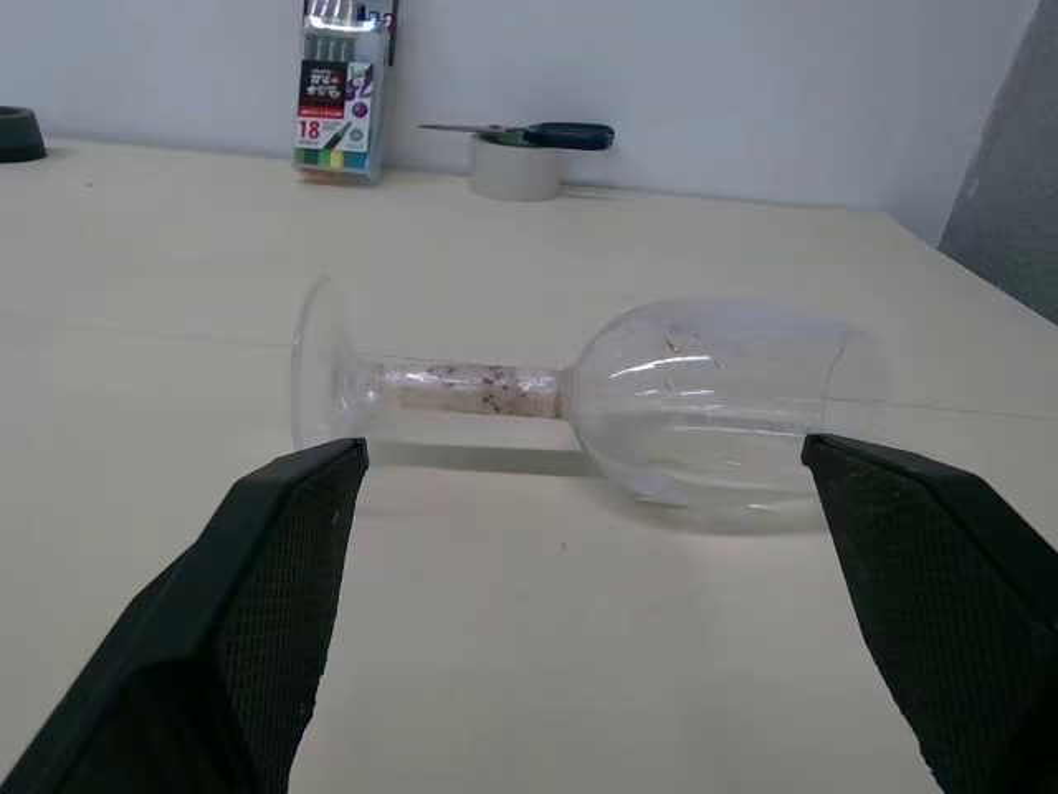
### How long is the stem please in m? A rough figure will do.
0.07

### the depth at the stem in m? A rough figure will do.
0.23

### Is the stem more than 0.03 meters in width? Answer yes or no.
No

